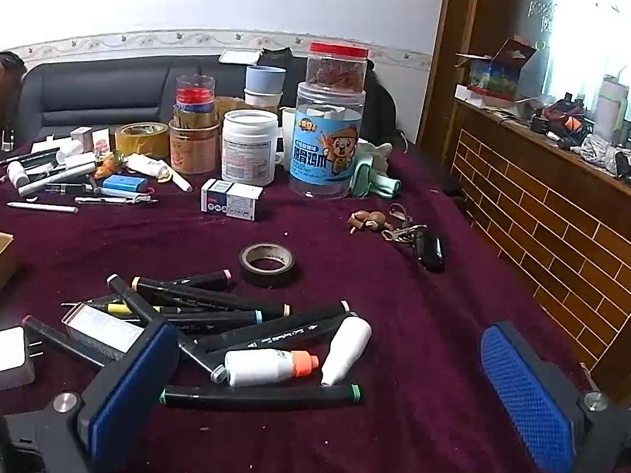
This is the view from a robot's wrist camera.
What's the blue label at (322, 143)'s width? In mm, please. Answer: Around 91 mm.
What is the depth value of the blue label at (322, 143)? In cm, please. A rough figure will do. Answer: Around 50 cm.
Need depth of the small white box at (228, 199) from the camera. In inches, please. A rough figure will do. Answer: Around 18 in.
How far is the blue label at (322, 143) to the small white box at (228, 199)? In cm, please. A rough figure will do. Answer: Around 15 cm.
